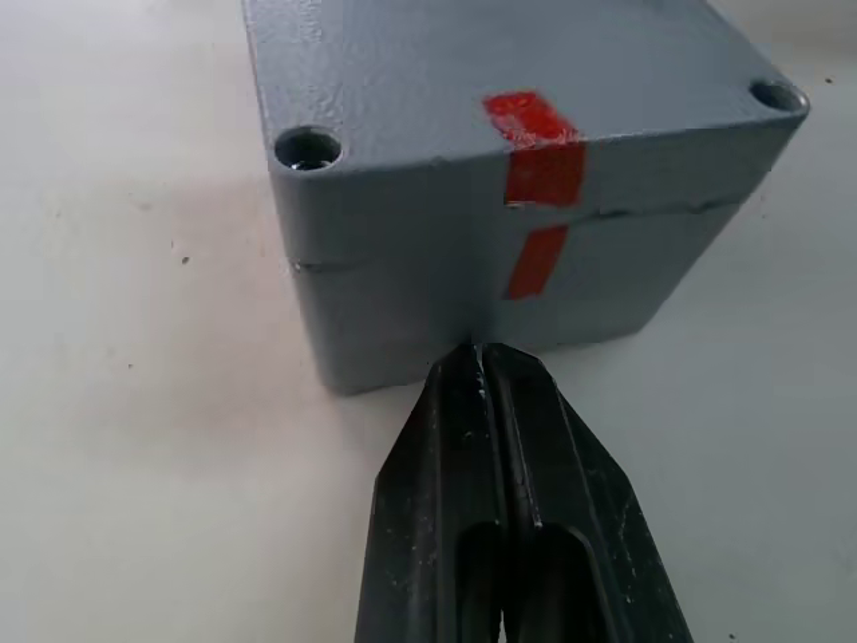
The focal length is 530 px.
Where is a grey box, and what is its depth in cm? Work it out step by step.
Location: (418, 255)
Edge pixels: (277, 199), (803, 120)
Size in the image = sqrt((803 - 277)^2 + (199 - 120)^2) = 532 px
True size: about 6.8 cm
Distance = focal length * true size / size in the image = 530 * 6.8 / 532 = 6.8 cm
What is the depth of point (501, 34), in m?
0.074
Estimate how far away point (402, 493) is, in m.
0.063
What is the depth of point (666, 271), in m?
0.091
